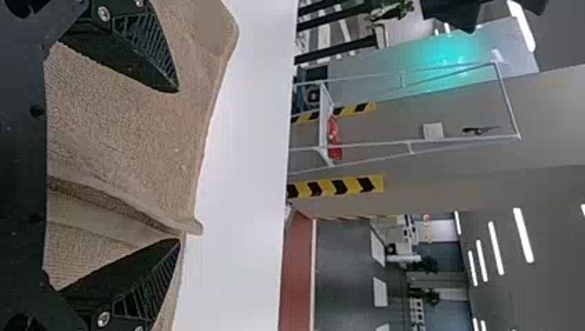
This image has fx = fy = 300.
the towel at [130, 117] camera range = 23 centimeters.
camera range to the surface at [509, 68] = 206 centimeters.
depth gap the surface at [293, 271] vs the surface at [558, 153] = 84 centimeters.
